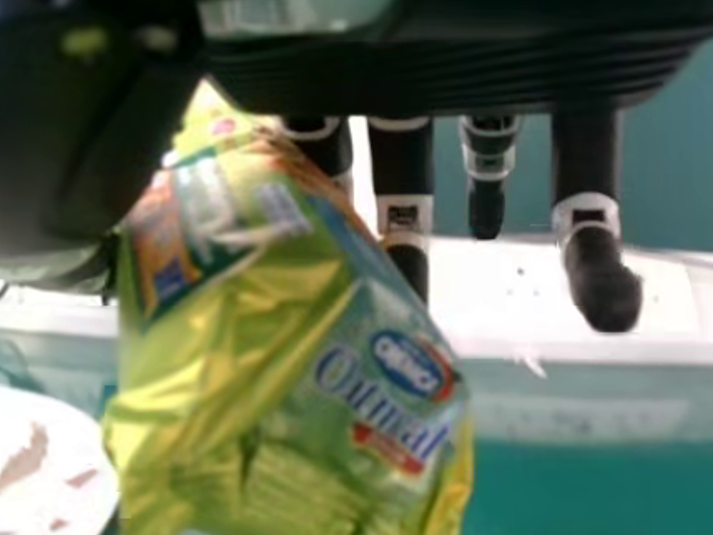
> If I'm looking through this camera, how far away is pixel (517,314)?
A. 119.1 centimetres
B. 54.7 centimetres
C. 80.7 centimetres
B
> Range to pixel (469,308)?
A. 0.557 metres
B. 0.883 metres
A
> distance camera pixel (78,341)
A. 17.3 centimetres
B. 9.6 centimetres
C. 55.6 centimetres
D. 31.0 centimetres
C
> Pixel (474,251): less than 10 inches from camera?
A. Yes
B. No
B
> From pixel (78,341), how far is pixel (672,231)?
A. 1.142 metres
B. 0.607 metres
B
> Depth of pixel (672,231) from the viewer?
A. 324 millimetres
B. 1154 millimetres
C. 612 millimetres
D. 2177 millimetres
C
